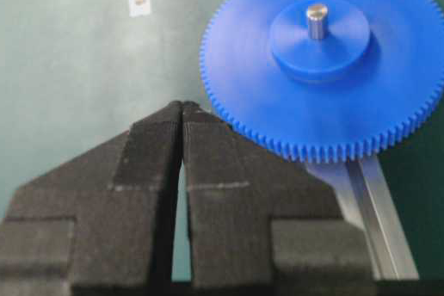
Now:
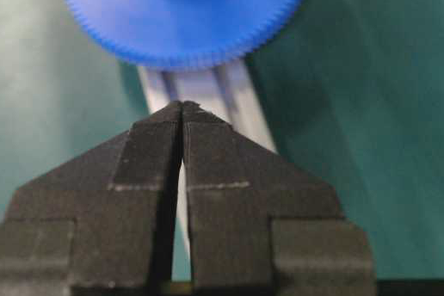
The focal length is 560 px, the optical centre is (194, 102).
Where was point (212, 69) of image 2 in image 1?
[345, 163]
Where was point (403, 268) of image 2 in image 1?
out of view
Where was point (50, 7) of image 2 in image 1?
[182, 87]
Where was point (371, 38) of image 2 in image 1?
out of view
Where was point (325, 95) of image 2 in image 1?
out of view
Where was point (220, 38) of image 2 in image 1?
[355, 133]
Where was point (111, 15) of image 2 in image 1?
[245, 101]
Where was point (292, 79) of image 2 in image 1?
[426, 180]
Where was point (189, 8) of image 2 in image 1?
[323, 100]
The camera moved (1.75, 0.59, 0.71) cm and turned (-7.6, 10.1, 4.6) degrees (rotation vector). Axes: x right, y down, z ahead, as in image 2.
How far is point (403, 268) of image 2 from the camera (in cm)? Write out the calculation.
Same point in image 1: out of view, so can't triangulate
Depth by eye ≈ 28.4 cm
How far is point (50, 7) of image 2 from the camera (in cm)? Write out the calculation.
Same point in image 1: (182, 87)
Lens distortion: small
With the camera's turn undone = (182, 87) rotated by (7.6, -10.1, -4.6) degrees = (77, 16)
Shift in x = 77 − 50 = 27 px
Pixels from centre = 77 − 194 = -117 px
Depth = (focal length × move right − pixels from centre × move ahead) / shift = (560 × 1.75 − (-117) × 0.71) / 27 = (980 − (-83.07)) / 27 = 1063.07 / 27 = 39.4 cm
